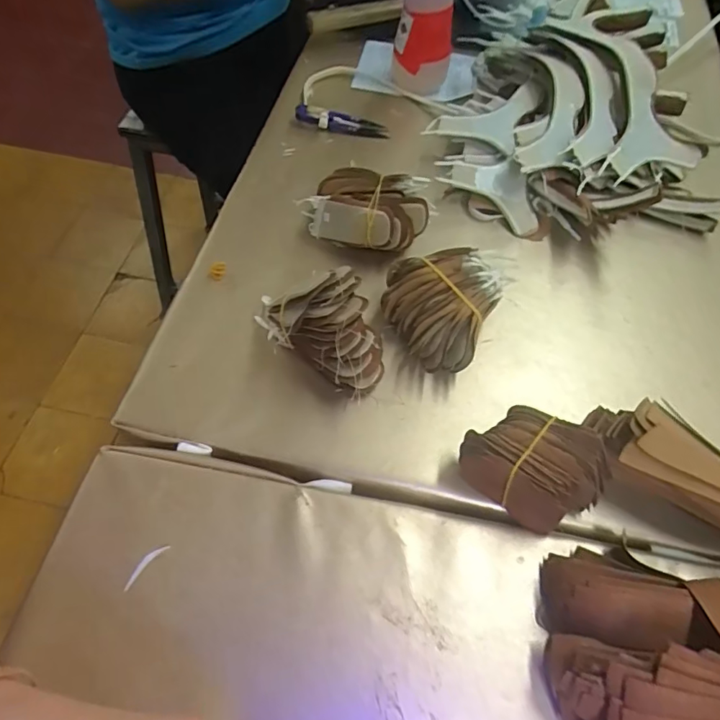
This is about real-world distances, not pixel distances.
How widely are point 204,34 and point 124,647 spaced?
2.237ft

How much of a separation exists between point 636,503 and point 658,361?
0.121 m

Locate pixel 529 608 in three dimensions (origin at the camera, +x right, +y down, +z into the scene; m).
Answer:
(0.102, 0.149, 0.304)

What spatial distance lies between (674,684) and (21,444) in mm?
1162

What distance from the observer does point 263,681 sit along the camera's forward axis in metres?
0.281

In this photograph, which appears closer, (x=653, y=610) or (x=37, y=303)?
(x=653, y=610)

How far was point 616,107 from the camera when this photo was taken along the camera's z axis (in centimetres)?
46.6

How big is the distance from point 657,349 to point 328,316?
0.272 metres

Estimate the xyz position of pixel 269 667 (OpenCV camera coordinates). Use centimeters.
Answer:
(-5.1, 17.2, 28.5)

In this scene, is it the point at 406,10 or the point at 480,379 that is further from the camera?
the point at 406,10

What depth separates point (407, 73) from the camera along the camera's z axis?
21.03 inches

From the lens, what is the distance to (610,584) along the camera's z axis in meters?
0.273

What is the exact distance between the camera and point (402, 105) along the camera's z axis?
539 millimetres

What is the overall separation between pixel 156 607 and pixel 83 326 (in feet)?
3.331

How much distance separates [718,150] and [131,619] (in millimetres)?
668

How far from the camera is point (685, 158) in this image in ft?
1.491

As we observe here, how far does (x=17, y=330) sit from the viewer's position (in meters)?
1.099

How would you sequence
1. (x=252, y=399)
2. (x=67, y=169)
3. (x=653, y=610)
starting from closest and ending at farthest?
(x=653, y=610) < (x=252, y=399) < (x=67, y=169)

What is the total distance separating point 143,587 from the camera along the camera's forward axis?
0.985 feet

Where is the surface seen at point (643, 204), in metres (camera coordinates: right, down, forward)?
(0.231, -0.127, 0.414)

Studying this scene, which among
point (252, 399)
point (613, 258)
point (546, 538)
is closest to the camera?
point (546, 538)

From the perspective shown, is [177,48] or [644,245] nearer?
[644,245]

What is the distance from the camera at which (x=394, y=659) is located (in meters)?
0.288
